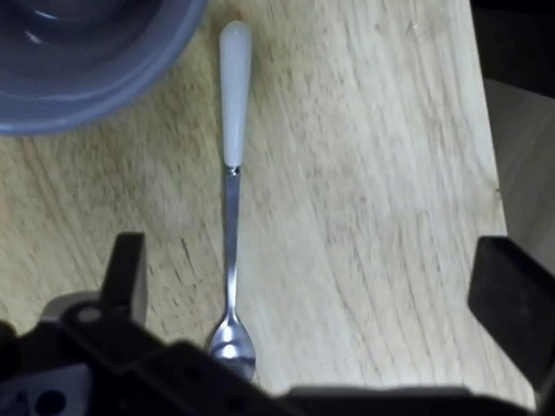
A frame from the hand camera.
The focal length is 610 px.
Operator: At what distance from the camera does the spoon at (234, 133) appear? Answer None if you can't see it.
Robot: about 26 centimetres
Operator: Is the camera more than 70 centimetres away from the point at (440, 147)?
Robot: no
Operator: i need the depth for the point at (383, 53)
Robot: about 27 centimetres
